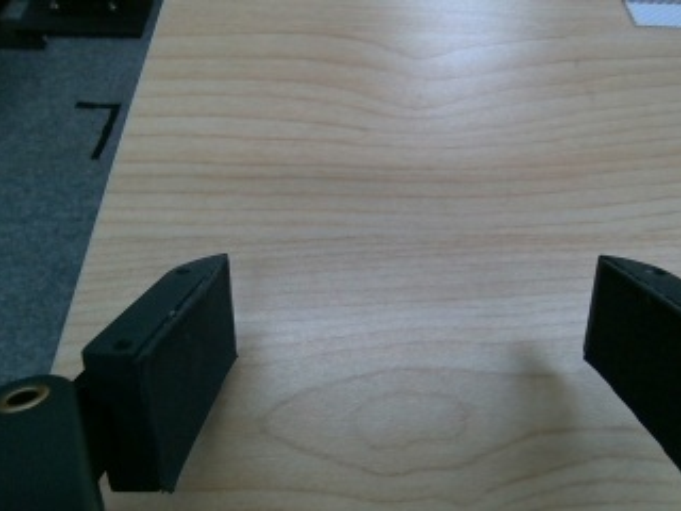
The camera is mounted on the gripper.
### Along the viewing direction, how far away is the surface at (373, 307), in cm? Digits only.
11.3

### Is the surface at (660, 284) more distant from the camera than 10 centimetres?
Nope

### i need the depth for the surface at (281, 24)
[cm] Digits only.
16.6

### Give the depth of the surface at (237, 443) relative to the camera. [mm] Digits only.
98

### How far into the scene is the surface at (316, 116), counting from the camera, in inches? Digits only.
5.7

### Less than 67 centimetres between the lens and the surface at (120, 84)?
Nope

